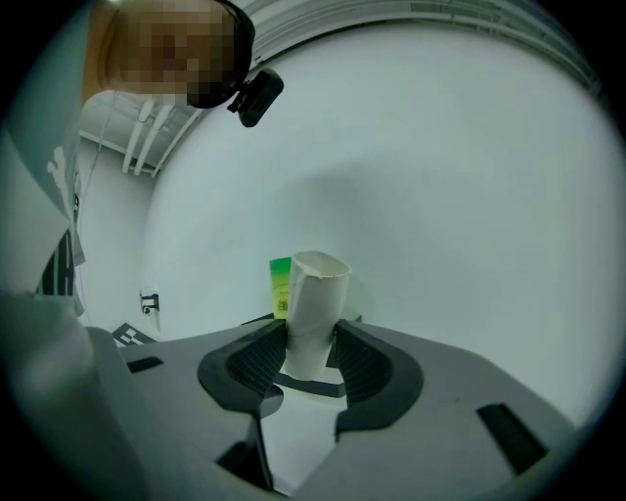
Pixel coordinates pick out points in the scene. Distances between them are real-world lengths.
- How far is point <266, 271> to point <338, 115>?
- ~0.38 m.
- Is point <394, 203> more remote from the camera than point <338, 115>? (Y/N)
- N.
- Point <415, 150> is how far from the camera?
- ~0.19 m.
- how far away is point <394, 203> from point <288, 326>
- ~0.22 m.
